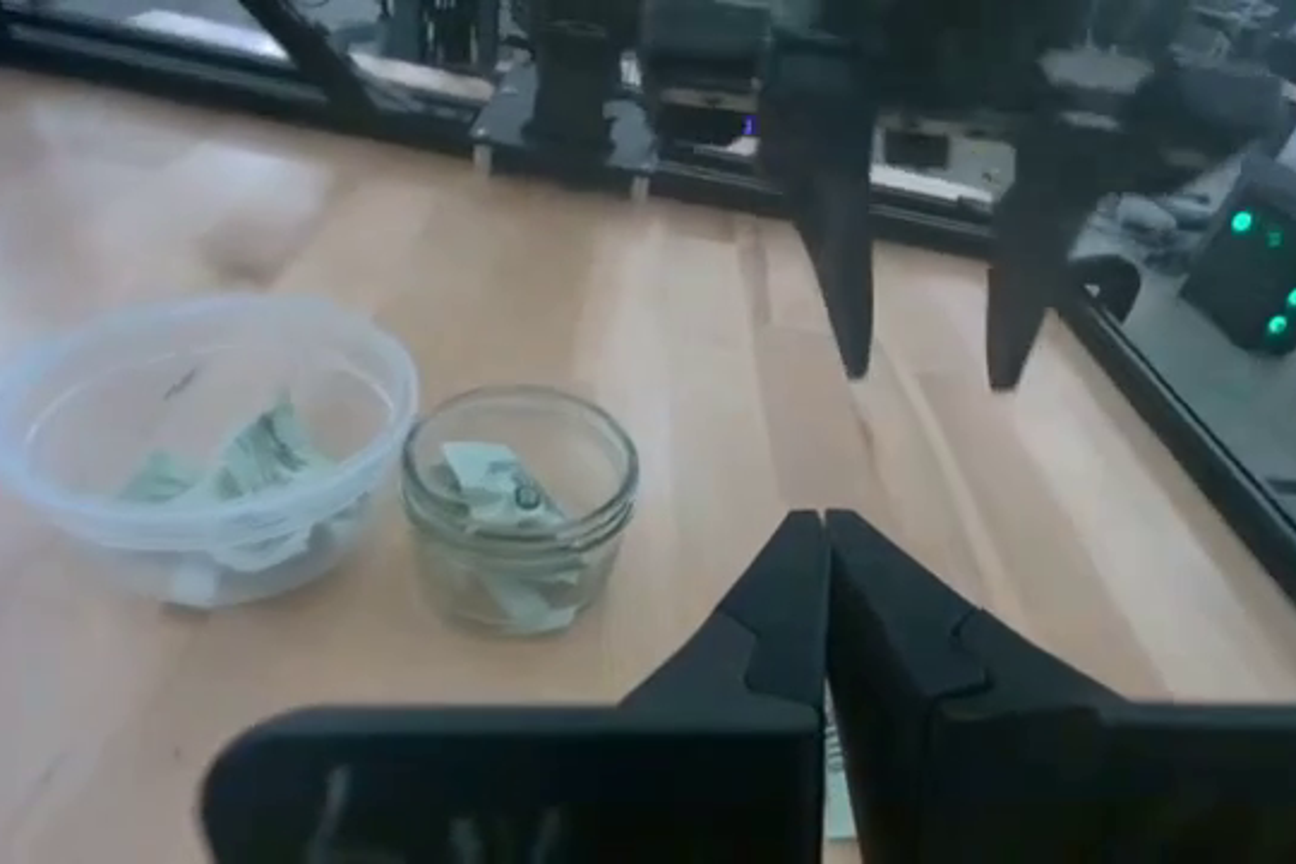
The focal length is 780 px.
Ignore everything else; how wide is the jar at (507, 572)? 6.4 cm
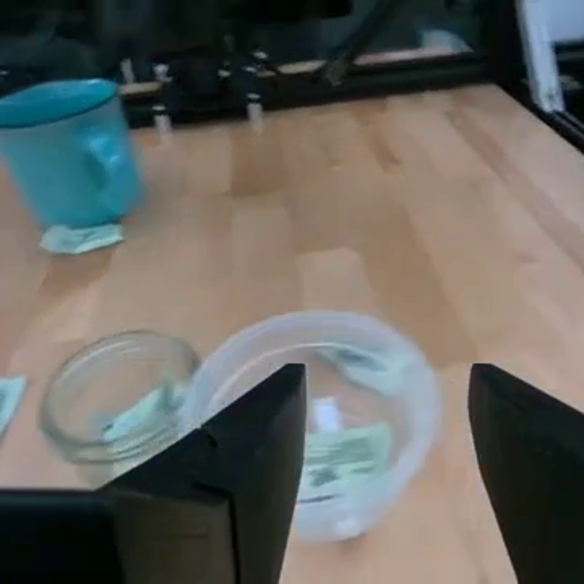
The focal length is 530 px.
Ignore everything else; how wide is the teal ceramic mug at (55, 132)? 9.5 cm
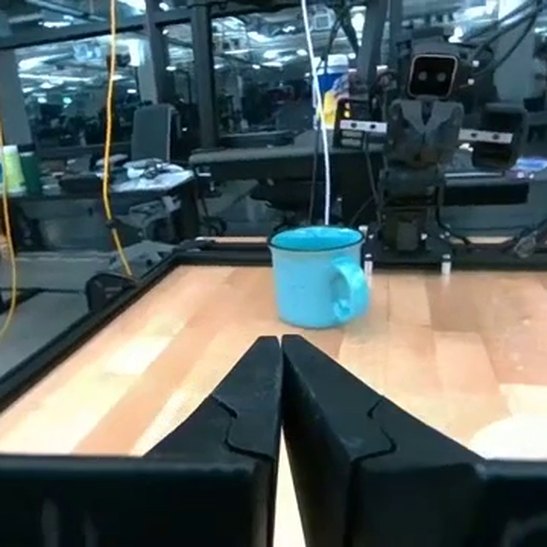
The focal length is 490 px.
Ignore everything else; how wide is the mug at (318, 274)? 9.7 cm
